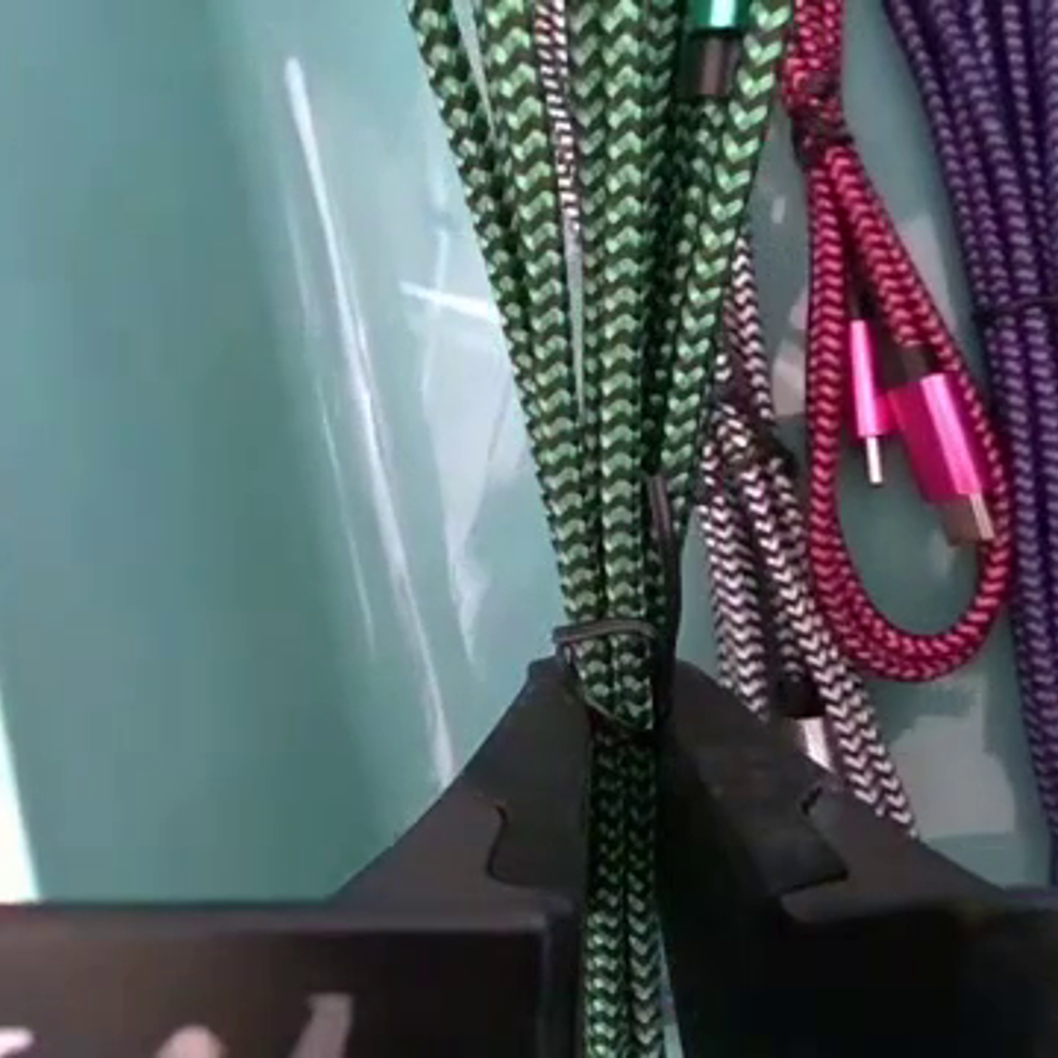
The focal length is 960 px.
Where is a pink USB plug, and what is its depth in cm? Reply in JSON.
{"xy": [924, 401], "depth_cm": 13.2}
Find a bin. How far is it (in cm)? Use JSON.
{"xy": [236, 471], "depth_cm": 15.4}
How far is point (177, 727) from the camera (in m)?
0.133
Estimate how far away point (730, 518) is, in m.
0.140
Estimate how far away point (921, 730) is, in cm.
14.4
